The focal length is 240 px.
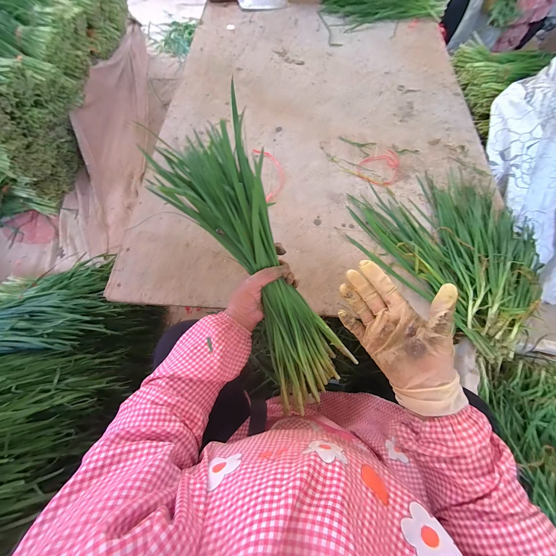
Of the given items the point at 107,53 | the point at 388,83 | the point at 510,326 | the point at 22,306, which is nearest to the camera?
the point at 510,326

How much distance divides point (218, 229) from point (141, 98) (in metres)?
1.336

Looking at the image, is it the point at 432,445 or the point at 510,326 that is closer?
the point at 432,445

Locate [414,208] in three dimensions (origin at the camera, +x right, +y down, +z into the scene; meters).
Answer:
(0.344, -0.176, 0.592)

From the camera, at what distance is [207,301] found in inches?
18.53

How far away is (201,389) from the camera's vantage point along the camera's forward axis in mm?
323

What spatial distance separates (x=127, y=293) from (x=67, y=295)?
30.3 centimetres

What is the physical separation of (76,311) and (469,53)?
143.6cm

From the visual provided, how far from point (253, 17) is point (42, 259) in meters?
1.178

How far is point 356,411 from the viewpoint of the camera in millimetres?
498

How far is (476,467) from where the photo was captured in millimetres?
236

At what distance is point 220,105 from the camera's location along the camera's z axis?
68.5cm

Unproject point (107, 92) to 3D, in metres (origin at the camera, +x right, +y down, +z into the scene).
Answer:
(-0.747, -0.815, 1.033)

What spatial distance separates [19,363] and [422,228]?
3.091 ft

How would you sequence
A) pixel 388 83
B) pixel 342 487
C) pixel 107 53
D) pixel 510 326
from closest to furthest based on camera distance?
pixel 342 487 → pixel 510 326 → pixel 388 83 → pixel 107 53

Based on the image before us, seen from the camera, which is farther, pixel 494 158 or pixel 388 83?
pixel 388 83

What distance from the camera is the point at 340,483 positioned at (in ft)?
0.687

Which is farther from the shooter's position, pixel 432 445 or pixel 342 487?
pixel 432 445

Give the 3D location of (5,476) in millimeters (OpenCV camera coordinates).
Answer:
(-421, 307, 364)

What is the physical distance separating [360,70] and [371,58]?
0.089 metres

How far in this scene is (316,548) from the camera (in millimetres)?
170

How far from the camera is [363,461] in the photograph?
0.830ft

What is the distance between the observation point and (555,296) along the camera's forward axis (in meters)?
0.900
